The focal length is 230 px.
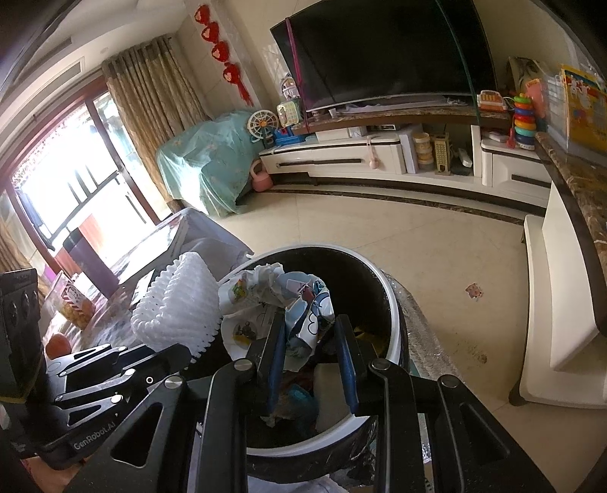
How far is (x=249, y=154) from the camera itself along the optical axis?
1.628 meters

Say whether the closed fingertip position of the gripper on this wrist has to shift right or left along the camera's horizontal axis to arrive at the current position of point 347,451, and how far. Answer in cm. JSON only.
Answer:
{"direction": "right", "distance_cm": 2.4}

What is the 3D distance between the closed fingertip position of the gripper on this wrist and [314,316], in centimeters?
1.9

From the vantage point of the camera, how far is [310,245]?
23.8cm

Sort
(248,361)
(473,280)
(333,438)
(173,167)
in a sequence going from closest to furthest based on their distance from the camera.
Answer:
(248,361)
(333,438)
(473,280)
(173,167)

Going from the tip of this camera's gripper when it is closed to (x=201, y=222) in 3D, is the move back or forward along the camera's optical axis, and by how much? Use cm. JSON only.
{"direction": "forward", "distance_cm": 37.5}

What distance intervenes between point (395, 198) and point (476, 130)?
56.6cm

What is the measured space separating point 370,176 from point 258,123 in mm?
963

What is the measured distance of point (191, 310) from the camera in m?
0.149

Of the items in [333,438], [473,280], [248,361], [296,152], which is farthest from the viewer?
[296,152]

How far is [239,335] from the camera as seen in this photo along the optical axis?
13.6 cm

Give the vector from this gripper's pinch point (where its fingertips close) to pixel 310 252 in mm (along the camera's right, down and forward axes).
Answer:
(2, -46, 111)

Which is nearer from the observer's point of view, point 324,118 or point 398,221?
point 398,221

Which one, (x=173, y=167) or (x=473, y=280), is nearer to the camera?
(x=473, y=280)

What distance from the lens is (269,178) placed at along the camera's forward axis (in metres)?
1.748

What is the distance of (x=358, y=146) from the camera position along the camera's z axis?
112.0cm

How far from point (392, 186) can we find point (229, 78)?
5.193 feet

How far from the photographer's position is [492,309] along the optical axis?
1.792 ft

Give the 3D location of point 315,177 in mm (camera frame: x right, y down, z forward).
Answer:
(50, -563, 1506)

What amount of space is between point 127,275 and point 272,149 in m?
1.451

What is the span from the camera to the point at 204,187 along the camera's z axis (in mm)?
1530

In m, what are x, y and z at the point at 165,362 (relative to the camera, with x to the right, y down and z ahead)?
(-0.078, 0.055, 0.103)

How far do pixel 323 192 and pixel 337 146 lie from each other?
1.083ft

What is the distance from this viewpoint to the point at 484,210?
0.835m

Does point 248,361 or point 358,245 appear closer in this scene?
point 248,361

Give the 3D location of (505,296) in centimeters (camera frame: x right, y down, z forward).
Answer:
(63.2, 11.2, 54.8)

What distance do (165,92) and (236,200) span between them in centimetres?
154.7
